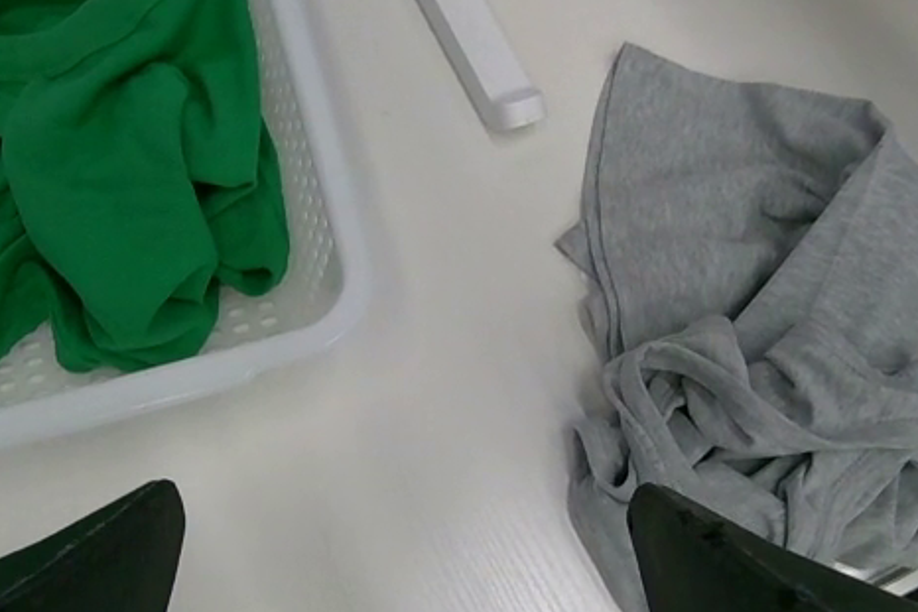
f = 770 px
How far is the crumpled grey shirt at column 775, row 315 displaced sideways from the gripper fingers in inches? Not visible? Then just say "None".
Answer: 7.4 to the right
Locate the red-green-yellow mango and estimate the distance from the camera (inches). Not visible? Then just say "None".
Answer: None
